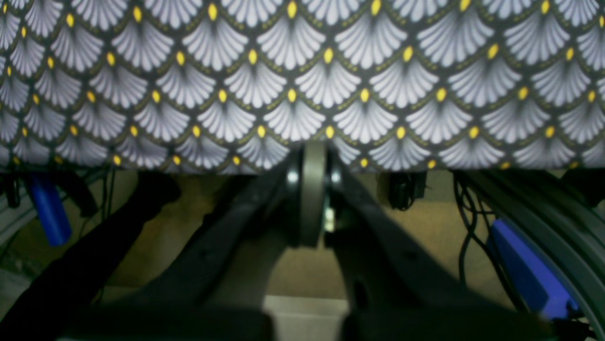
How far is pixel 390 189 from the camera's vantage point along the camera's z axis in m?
0.974

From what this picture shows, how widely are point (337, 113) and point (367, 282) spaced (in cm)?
9.4

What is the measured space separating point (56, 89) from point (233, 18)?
0.114 meters

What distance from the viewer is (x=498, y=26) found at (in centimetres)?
11.8

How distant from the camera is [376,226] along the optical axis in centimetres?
7.3

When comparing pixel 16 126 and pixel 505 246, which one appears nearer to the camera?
pixel 16 126

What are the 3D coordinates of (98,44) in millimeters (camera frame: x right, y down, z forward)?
(-111, -68, 134)

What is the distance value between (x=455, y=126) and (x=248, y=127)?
0.115 meters

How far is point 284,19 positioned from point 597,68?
0.508ft

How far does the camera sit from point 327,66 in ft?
0.432

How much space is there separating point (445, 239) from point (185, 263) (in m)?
1.218

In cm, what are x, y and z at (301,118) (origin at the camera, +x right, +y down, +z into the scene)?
(-0.3, -3.1, 14.4)

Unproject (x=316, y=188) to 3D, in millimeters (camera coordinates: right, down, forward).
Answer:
(3, 6, 98)

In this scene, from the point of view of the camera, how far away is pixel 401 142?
14.5 centimetres

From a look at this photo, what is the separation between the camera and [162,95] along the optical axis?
144mm

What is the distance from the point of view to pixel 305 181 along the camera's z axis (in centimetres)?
9.8

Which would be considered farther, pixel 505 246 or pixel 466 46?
pixel 505 246

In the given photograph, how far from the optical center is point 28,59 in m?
0.139

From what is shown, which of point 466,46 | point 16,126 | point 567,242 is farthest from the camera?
point 567,242

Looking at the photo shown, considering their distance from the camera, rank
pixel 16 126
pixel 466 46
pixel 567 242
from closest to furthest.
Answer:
pixel 466 46, pixel 16 126, pixel 567 242

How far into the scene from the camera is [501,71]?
126 millimetres

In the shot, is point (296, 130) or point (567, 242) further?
point (567, 242)

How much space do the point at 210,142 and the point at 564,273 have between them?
36.7cm
